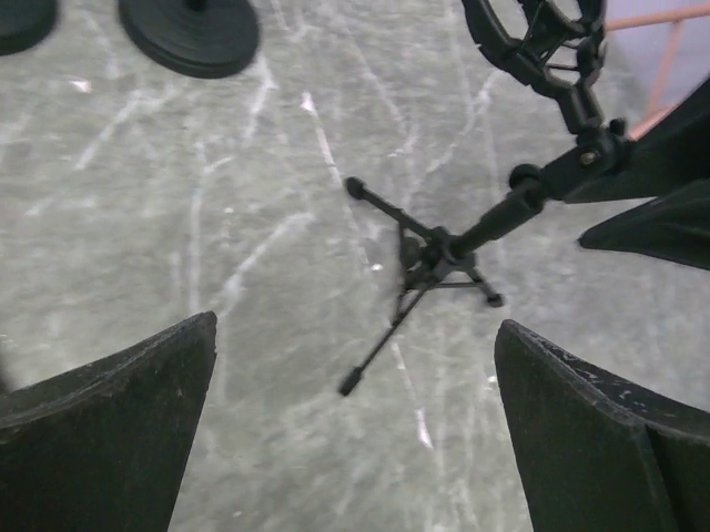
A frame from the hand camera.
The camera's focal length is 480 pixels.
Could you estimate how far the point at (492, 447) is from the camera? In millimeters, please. About 393 mm.
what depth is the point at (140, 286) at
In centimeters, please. It's about 32.2 cm away.
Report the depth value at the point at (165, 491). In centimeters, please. The camera is 11.5 cm from the point at (165, 491).
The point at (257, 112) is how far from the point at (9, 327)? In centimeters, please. I'd say 24.1 cm.
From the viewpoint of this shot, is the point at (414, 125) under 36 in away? Yes.
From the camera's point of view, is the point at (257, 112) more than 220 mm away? Yes.
